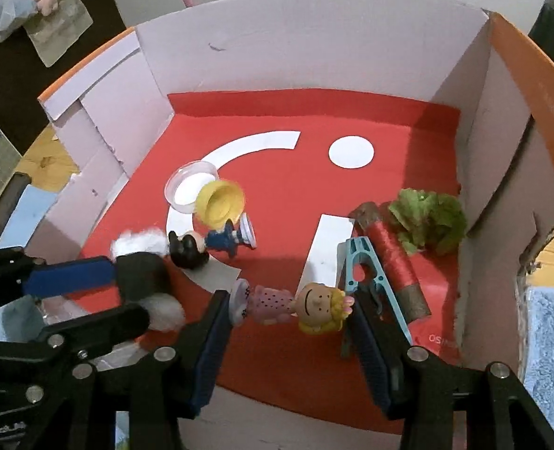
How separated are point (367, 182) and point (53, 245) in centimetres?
22.8

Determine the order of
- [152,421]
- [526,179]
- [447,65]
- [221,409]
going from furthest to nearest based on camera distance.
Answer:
1. [447,65]
2. [221,409]
3. [526,179]
4. [152,421]

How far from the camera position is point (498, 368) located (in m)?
0.06

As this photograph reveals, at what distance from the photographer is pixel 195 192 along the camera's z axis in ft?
0.67

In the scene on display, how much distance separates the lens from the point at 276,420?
113 mm

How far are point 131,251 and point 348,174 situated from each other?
14.4 centimetres

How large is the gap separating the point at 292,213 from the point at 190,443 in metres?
0.15

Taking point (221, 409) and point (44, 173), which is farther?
point (44, 173)

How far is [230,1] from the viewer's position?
160 mm

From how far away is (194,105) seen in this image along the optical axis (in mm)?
245

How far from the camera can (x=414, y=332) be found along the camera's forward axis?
4.74 inches

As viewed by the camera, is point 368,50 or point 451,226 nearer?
point 451,226

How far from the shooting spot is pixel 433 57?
0.14 meters

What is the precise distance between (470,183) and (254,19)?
186 millimetres

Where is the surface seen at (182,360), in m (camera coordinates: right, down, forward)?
(-0.028, 0.040, 0.075)

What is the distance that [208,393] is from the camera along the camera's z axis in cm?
7.5

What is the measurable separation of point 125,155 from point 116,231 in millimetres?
70

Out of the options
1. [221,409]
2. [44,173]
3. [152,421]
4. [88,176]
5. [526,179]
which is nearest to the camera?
[152,421]

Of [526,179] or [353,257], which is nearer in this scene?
[526,179]

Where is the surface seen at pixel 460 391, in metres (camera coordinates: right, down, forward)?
(0.050, 0.046, 0.058)

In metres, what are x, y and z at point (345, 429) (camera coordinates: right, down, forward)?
(0.030, 0.092, 0.104)

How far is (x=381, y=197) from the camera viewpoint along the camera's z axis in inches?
6.79

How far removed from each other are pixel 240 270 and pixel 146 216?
3.63 inches
